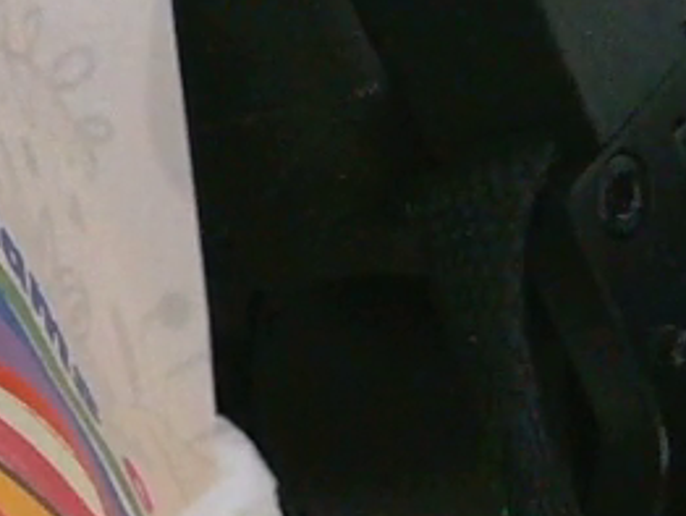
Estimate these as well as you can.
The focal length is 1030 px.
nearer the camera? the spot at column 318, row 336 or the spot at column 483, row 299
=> the spot at column 483, row 299
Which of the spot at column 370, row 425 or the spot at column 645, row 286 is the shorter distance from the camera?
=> the spot at column 645, row 286
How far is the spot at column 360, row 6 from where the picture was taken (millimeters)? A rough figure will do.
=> 97 millimetres
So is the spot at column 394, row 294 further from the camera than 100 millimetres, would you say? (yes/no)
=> yes
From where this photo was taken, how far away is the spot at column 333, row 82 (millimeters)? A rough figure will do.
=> 101 millimetres
